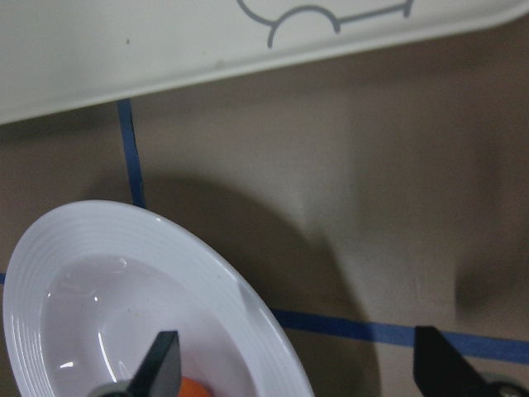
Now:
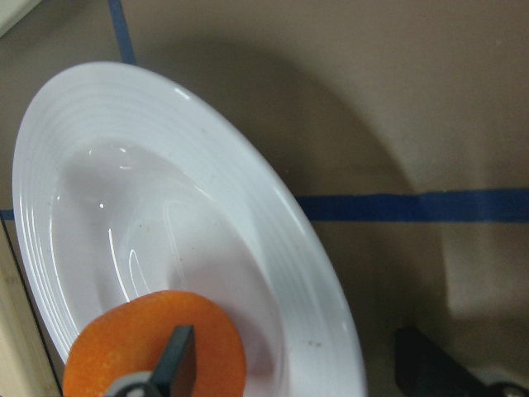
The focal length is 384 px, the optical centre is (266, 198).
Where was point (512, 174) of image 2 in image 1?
[424, 321]
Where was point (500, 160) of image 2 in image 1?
[417, 311]
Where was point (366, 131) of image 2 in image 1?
[332, 276]
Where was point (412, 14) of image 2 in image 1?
[367, 212]
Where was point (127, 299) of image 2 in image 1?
[107, 372]
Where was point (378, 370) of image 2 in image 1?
out of view
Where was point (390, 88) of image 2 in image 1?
[350, 253]
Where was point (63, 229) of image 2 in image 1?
[53, 311]
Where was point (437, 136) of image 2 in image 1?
[379, 289]
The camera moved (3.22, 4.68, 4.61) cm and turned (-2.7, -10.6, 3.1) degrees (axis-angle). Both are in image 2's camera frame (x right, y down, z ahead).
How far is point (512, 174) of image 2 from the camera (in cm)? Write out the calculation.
Match in image 1: (424, 321)
Lens distortion: small
Without the rotation = (424, 321) rotated by (2.7, 10.6, -3.1) degrees = (519, 301)
Disparity in y = 301 − 174 = 127 px
Pixels from centre = 301 − 198 = 103 px
Depth = (focal length × move down − pixels from centre × move ahead) / disparity = (384 × 4.68 − 103 × 4.61) / 127 = (1797.12 − 474.83) / 127 = 1322.29 / 127 = 10.4 cm
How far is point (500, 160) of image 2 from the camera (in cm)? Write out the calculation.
Match in image 1: (417, 311)
Lens distortion: small
Without the rotation = (417, 311) rotated by (2.7, 10.6, -3.1) degrees = (510, 291)
Disparity in y = 291 − 160 = 131 px
Pixels from centre = 291 − 198 = 93 px
Depth = (focal length × move down − pixels from centre × move ahead) / disparity = (384 × 4.68 − 93 × 4.61) / 131 = (1797.12 − 428.73) / 131 = 1368.39 / 131 = 10.4 cm
